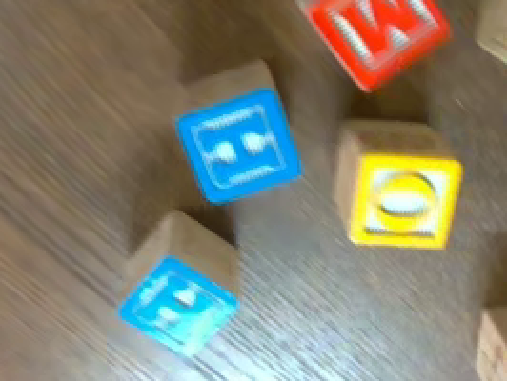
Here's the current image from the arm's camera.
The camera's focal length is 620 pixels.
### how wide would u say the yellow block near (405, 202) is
I'd say 3.1cm.

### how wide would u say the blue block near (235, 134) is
I'd say 3.0cm.

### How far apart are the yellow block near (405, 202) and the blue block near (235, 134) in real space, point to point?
~5.7cm

